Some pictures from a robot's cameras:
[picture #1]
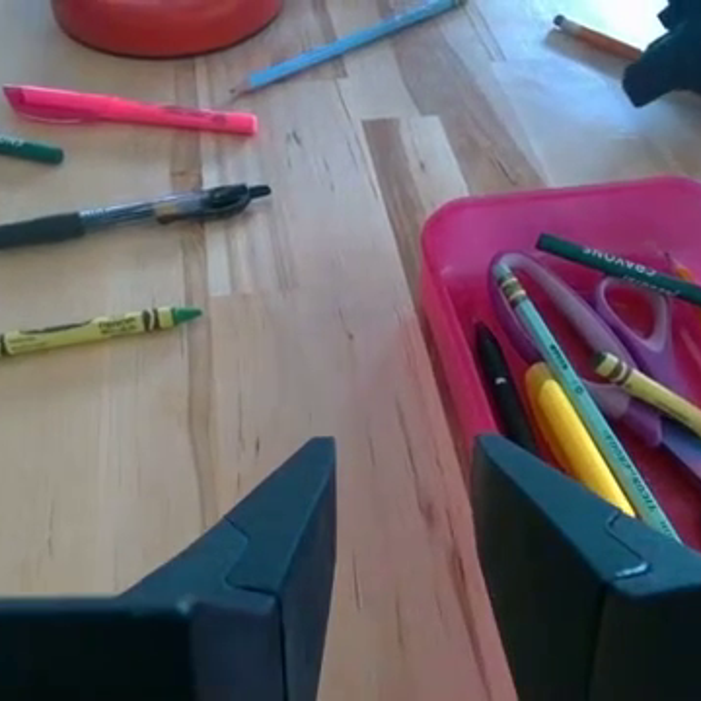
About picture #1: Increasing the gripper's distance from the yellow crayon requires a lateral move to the left.
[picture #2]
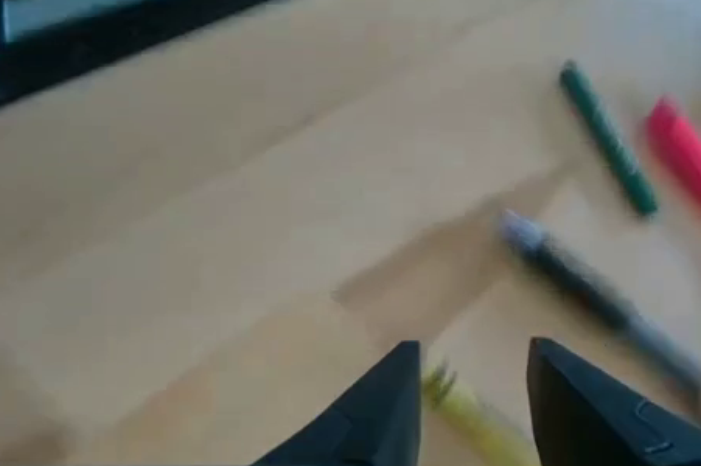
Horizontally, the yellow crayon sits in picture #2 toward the right.
